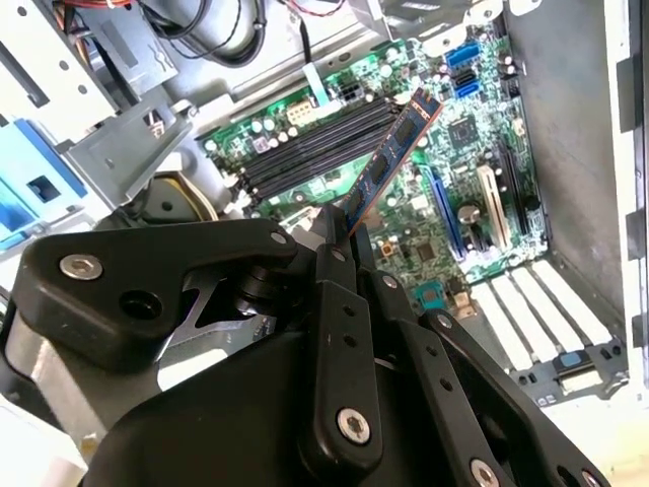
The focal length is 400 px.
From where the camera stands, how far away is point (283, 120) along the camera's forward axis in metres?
0.316

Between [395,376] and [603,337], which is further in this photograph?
[603,337]

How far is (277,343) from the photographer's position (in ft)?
0.271

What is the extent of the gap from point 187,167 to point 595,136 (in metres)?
0.302

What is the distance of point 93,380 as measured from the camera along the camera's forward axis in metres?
0.066

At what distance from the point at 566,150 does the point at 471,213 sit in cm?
9.5

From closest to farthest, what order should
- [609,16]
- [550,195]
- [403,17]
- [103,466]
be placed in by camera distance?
[103,466]
[609,16]
[403,17]
[550,195]

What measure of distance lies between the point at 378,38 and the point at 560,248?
9.87 inches

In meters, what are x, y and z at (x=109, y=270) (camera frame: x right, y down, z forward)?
(-0.040, 0.005, 0.075)

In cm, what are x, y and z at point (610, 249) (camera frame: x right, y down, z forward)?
(20.2, 0.4, 27.9)

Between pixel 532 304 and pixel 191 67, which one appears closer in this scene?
pixel 191 67

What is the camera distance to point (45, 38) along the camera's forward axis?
0.506ft

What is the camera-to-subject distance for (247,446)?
61 millimetres

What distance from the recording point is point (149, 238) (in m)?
0.088

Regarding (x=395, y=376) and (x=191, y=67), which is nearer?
(x=395, y=376)

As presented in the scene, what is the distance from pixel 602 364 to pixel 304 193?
266 mm

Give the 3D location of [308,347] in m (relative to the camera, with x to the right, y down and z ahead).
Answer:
(-0.003, 0.021, 0.081)

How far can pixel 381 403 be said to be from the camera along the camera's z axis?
0.079 m

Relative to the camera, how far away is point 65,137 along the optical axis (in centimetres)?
17.5

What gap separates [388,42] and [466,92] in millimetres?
70

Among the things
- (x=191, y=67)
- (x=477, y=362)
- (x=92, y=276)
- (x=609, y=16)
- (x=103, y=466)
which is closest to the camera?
(x=103, y=466)

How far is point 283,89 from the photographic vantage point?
12.31 inches

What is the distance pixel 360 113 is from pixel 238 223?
0.754ft
